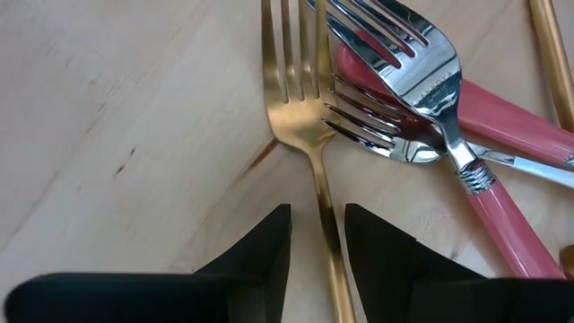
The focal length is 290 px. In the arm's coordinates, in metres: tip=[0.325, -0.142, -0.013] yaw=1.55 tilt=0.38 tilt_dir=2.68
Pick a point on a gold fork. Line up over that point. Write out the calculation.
Gold fork: pixel (317, 169)
Spot straight below the gripper: (316, 215)
Offset right in the picture ≈ 0.000 m
Offset up in the picture ≈ 0.017 m
Picture right, in the arm's axes = (cos(yaw), sin(yaw)) = (cos(1.55), sin(1.55)) = (0.021, 1.000)
Picture up, in the arm's axes = (-sin(yaw), cos(yaw)) = (-1.000, 0.021)
Move = offset right * picture right + offset up * picture up = 0.000 * (0.021, 1.000) + 0.017 * (-1.000, 0.021) = (-0.017, 0.000) m
Target = tip + move = (0.325, -0.142) + (-0.017, 0.000) = (0.308, -0.142) m
Length of the move = sqrt((-0.017)^2 + 0.000^2) = 0.017 m
Lined up before the move (within 0.02 m)? 0.017 < 0.02, so yes
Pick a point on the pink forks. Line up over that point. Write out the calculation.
Pink forks: pixel (455, 136)
Spot straight below the gripper: (316, 215)
Offset right in the picture ≈ 0.043 m
Offset up in the picture ≈ 0.028 m
Picture right, in the arm's axes = (cos(yaw), sin(yaw)) = (cos(1.55), sin(1.55)) = (0.021, 1.000)
Picture up, in the arm's axes = (-sin(yaw), cos(yaw)) = (-1.000, 0.021)
Move = offset right * picture right + offset up * picture up = 0.043 * (0.021, 1.000) + 0.028 * (-1.000, 0.021) = (-0.027, 0.044) m
Target = tip + move = (0.325, -0.142) + (-0.027, 0.044) = (0.298, -0.098) m
Length of the move = sqrt((-0.027)^2 + 0.044^2) = 0.052 m
Lined up before the move (within 0.02 m)? 0.052 >= 0.02, so no
